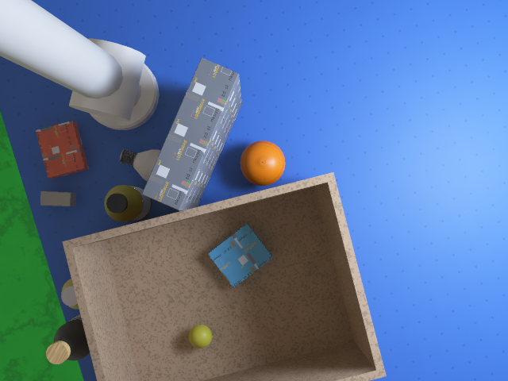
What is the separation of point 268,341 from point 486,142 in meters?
0.513

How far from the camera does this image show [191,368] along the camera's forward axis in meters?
1.223

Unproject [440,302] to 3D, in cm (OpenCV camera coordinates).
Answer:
(32.4, 19.5, 122.9)

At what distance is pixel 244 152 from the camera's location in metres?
1.188

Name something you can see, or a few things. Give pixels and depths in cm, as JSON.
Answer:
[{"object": "bottle", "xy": [127, 203], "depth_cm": 107.1}]

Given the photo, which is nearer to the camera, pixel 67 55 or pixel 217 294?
pixel 67 55

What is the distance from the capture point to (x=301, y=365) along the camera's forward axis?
45.23 inches

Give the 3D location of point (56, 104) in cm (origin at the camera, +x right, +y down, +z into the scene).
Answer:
(-34.4, -15.0, 123.6)

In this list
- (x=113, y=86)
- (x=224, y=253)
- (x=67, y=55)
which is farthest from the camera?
(x=224, y=253)

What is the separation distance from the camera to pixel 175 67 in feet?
4.061

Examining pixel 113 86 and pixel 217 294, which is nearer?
pixel 113 86

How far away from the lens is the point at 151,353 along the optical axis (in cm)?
122.3

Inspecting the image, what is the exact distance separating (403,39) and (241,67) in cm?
28.8

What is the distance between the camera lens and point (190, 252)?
4.027ft

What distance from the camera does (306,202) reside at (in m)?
1.230

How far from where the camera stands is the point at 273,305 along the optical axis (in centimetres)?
122.6

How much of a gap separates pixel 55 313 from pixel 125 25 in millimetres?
1182

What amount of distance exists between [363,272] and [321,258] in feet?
0.259
